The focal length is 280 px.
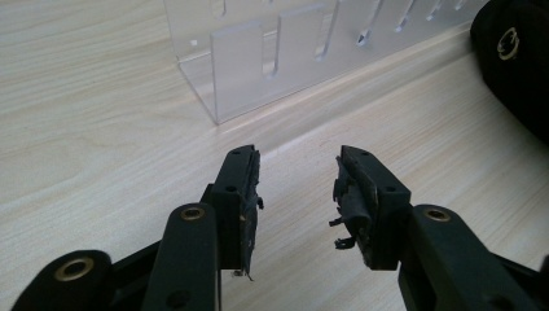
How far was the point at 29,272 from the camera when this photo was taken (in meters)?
0.130

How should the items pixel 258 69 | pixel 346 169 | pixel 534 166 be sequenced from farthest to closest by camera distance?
pixel 534 166, pixel 258 69, pixel 346 169

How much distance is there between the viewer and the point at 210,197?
0.257 feet

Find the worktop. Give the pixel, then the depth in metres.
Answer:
(97, 117), 0.178 metres

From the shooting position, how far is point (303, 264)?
0.483 feet

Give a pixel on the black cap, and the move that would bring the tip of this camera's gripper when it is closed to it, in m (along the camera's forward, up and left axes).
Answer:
(514, 64), offset (0.098, 0.077, -0.172)

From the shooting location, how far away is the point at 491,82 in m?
0.236

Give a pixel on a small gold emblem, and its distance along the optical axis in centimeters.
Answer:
(508, 43), 21.6 centimeters

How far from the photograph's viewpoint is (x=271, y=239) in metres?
0.152

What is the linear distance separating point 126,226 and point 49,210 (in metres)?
0.040

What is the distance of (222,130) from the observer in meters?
0.184

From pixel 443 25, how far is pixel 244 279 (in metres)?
0.269

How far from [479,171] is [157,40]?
256mm

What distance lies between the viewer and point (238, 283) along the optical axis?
139 mm

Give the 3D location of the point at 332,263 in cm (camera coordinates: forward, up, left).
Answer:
(14.9, -5.7, -3.1)

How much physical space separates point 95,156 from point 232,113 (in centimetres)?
8.5

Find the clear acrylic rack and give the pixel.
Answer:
[285, 52]

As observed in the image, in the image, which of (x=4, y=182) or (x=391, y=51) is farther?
(x=391, y=51)

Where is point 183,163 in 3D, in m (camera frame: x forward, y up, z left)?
(0.168, -0.005, 0.055)

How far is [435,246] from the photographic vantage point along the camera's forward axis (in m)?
0.058

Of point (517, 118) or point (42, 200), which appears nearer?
point (42, 200)
